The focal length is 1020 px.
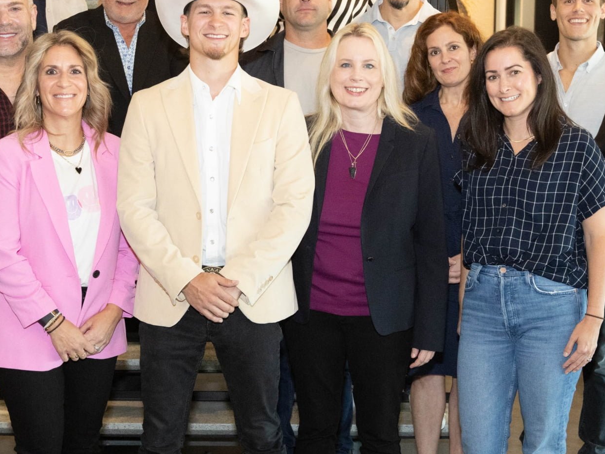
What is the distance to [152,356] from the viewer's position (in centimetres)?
288

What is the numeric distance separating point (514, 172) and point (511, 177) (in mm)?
17

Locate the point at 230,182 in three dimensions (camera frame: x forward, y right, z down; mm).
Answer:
(2866, -204, -125)

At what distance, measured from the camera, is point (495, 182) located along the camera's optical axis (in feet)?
9.92

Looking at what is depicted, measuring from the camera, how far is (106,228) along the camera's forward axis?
2.93 metres

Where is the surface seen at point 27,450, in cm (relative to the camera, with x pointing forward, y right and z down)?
(288, -79, 64)

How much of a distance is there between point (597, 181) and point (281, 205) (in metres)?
0.91

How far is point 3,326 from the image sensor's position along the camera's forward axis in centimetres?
286

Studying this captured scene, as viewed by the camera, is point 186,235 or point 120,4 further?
point 120,4

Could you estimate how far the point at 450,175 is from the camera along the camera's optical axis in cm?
329

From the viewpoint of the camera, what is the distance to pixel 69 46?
289cm

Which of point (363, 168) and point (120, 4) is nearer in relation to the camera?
point (363, 168)

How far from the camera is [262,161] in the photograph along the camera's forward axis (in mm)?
2858

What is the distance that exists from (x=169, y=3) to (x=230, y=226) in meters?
0.71

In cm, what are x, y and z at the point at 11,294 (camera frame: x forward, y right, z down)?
(282, -82, 19)

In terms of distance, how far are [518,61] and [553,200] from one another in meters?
0.41

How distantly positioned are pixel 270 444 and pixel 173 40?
1591mm

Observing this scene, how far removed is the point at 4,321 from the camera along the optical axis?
2.87 m

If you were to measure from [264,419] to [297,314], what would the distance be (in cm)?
32

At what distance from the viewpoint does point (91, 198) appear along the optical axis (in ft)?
9.62
